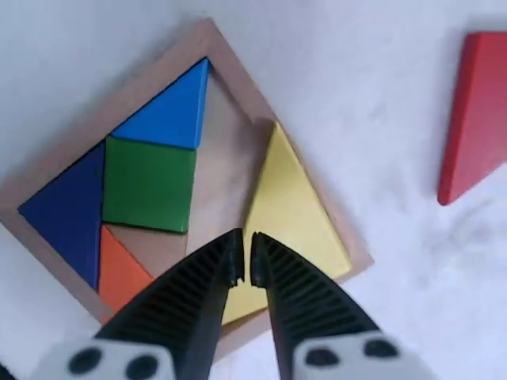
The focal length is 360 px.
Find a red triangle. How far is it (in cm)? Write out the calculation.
Pixel: (475, 111)
Edges: (470, 188), (492, 31)
Size in the image = √((492 - 470)² + (188 - 31)²) = 159 px
Actual size ≈ 6.0 cm
Distance from the camera = focal length × actual size / size in the image = 360 × 6.0 / 159 = 13.6 cm
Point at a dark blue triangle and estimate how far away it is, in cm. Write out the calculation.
Pixel: (67, 214)
Edges: (19, 212), (100, 216)
Size in the image = √((100 - 19)² + (216 - 212)²) = 81 px
Actual size ≈ 3.4 cm
Distance from the camera = focal length × actual size / size in the image = 360 × 3.4 / 81 = 15.1 cm
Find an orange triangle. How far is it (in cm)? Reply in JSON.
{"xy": [120, 273], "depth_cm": 15.5}
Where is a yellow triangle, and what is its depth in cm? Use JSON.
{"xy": [289, 214], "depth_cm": 15.1}
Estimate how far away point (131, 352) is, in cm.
7.4
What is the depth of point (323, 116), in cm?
14.6
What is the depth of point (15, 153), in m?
0.147
